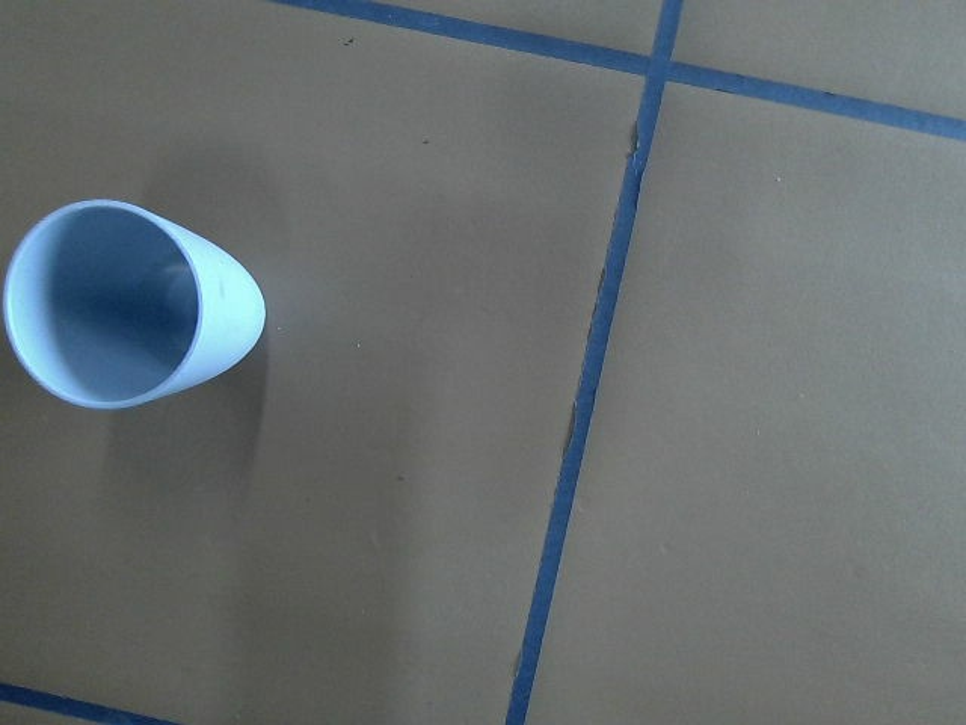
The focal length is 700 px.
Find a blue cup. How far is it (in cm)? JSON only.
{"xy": [129, 310], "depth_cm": 34.6}
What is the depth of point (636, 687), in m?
0.372
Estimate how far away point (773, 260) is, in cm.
36.0
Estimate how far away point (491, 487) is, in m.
0.370
